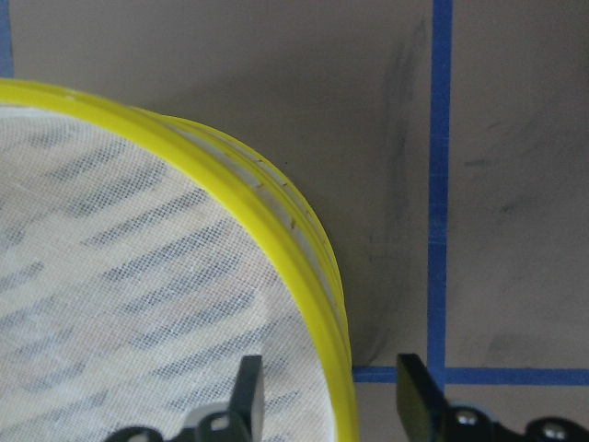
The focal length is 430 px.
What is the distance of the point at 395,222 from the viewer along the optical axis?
9.17 inches

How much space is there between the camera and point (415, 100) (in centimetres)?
22.4

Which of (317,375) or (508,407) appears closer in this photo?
(317,375)

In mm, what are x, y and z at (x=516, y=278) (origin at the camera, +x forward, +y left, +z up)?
(232, -118, -33)

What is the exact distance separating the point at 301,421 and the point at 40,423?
4.06 inches

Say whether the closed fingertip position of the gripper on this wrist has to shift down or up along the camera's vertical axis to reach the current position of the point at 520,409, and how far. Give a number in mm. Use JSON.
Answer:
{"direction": "down", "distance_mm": 49}

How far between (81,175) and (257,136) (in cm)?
10.2

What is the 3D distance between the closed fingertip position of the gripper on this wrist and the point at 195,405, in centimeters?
5.2

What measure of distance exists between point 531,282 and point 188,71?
0.720 feet

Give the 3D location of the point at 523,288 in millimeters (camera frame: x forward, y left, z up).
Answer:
(232, -122, -39)

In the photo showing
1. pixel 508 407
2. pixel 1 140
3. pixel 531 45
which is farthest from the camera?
pixel 508 407

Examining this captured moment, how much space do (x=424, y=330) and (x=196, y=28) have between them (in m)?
0.21

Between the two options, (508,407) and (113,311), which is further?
(508,407)

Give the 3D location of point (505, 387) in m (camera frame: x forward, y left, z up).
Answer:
(0.240, -0.116, -0.096)

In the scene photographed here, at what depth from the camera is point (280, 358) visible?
15.5 cm

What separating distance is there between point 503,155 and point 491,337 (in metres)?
0.10

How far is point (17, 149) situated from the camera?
15.2cm

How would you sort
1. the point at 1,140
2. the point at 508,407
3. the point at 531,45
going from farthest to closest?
the point at 508,407 > the point at 531,45 > the point at 1,140

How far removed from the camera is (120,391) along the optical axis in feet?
0.53

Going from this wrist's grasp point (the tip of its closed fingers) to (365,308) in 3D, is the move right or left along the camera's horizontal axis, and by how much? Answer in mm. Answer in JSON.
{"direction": "right", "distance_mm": 26}

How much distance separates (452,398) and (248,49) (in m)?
0.23

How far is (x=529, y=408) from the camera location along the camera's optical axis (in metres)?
0.24

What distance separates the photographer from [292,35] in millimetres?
225

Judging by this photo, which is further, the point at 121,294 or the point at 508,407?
the point at 508,407

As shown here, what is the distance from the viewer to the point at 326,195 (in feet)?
0.77

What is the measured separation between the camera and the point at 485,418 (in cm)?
10.7

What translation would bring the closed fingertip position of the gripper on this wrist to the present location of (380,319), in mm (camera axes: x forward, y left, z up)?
(81, -35, 3)
